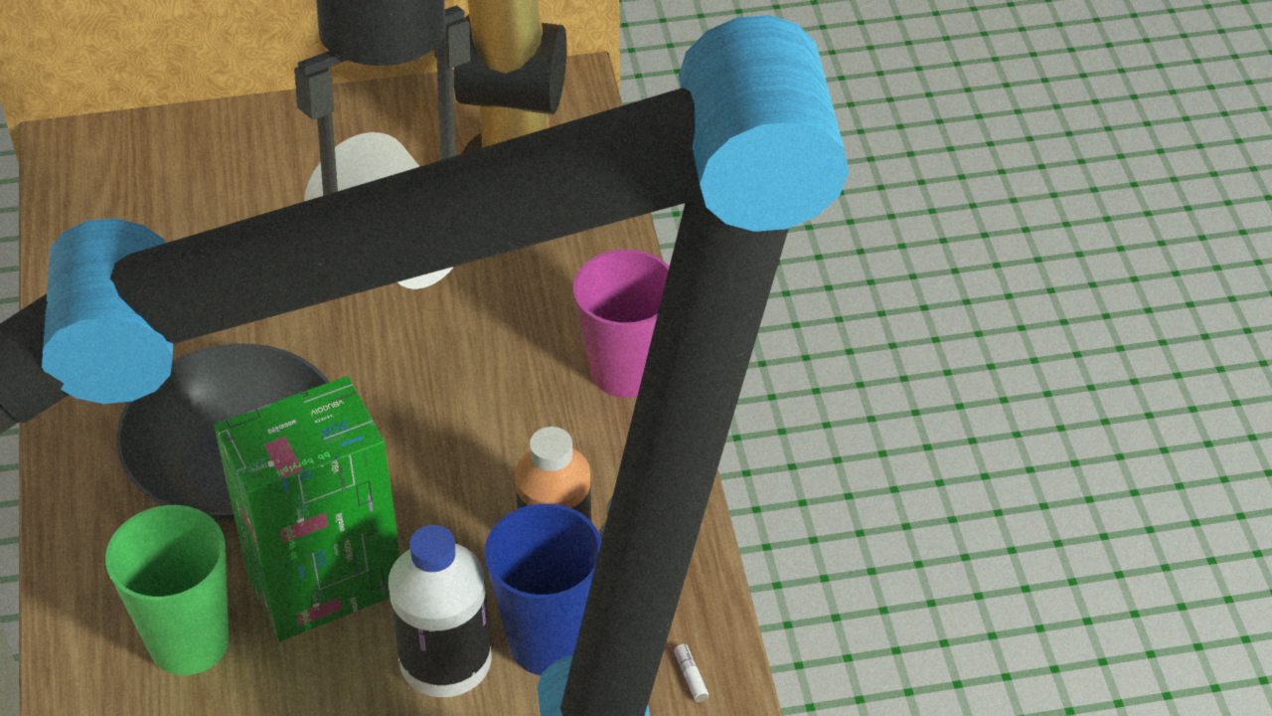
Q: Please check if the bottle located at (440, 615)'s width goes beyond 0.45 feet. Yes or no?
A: no
